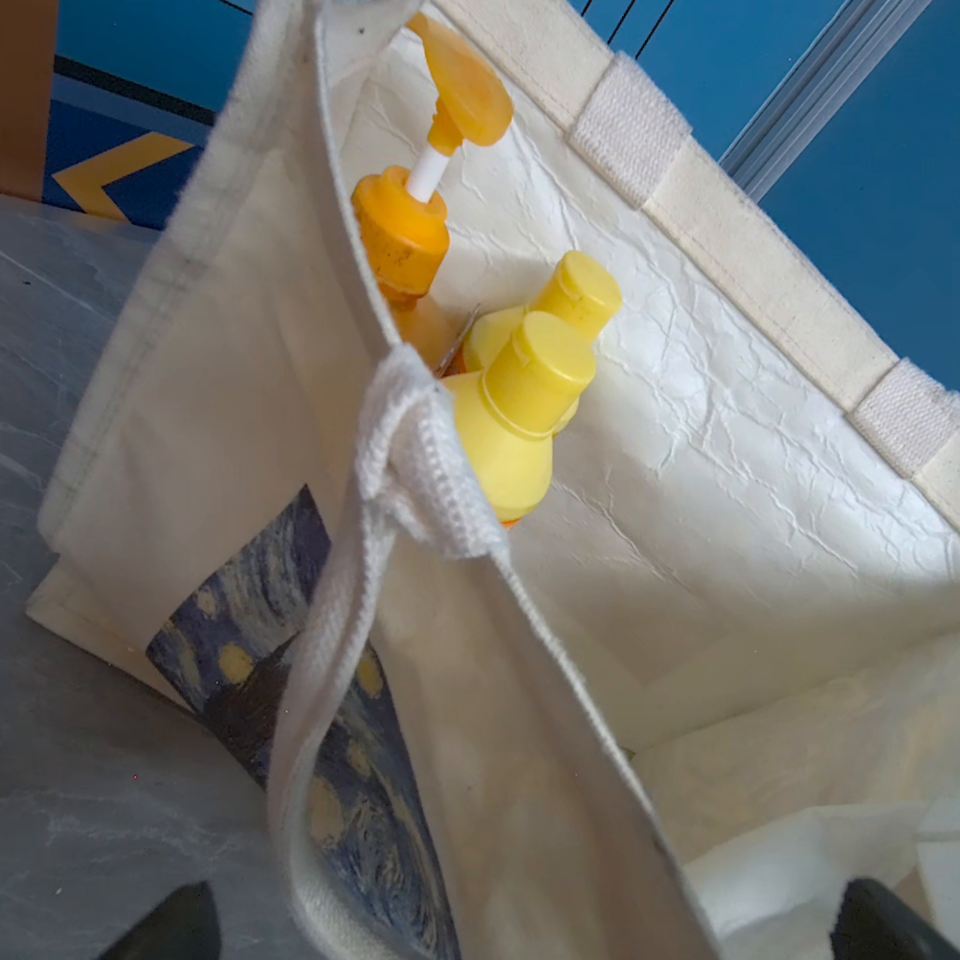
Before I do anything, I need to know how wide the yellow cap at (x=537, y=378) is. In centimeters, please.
3 centimeters

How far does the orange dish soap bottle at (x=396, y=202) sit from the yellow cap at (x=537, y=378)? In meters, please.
0.08 meters

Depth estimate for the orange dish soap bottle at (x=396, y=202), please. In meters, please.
0.21 meters

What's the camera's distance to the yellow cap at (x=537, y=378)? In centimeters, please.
20 centimeters

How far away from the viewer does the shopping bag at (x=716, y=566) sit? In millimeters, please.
330 millimeters

